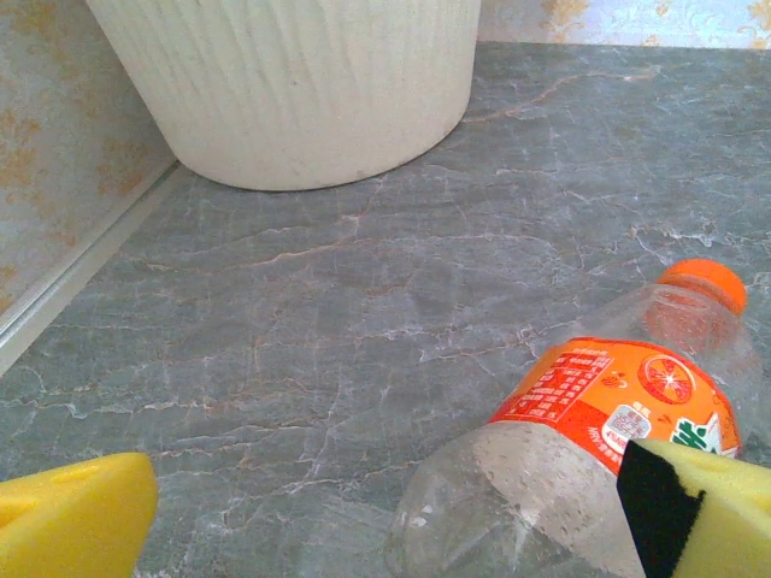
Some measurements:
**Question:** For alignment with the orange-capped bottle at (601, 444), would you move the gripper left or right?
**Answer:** Right

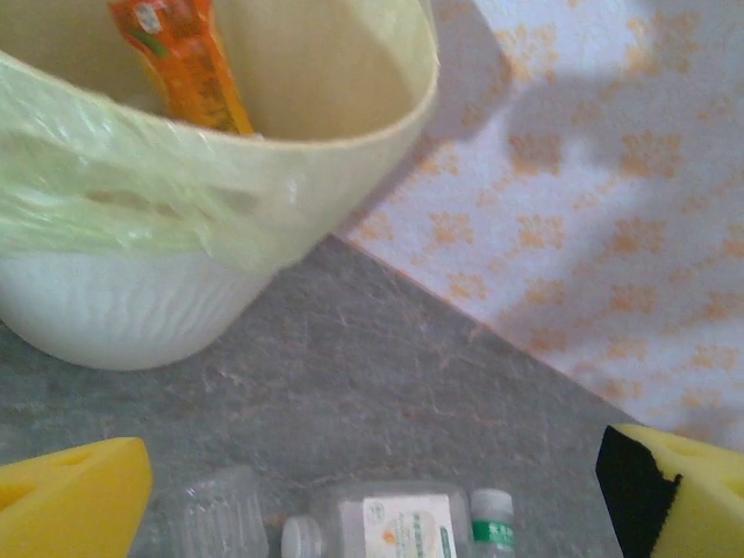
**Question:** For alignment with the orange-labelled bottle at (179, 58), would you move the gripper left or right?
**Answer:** Left

